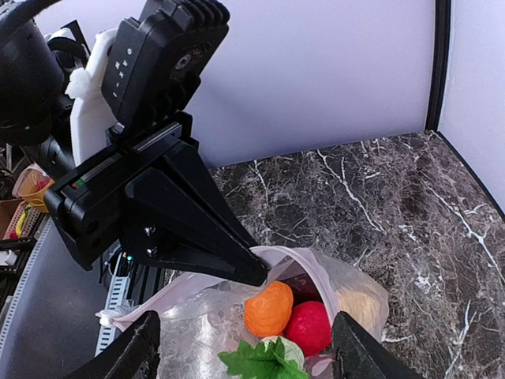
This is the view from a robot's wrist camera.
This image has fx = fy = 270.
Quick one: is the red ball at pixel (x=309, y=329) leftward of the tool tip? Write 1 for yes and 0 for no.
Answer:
0
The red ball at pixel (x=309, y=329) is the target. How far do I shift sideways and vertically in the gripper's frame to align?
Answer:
7.6 centimeters right / 18.5 centimeters down
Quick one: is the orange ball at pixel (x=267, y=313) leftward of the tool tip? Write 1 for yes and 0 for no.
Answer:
0
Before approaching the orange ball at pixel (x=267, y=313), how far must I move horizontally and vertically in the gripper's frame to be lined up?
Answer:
2.5 centimeters right / 17.1 centimeters down
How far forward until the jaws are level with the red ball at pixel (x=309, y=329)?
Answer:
12.5 centimeters
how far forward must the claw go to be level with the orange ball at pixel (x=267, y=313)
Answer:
14.1 centimeters
